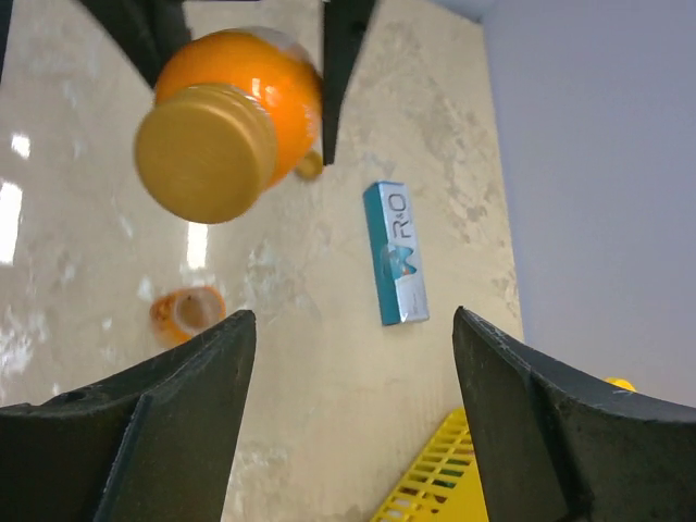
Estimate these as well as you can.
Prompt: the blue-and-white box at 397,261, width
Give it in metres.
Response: About 0.062 m

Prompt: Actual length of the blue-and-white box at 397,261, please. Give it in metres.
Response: About 0.185 m

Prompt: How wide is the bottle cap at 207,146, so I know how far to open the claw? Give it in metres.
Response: About 0.045 m

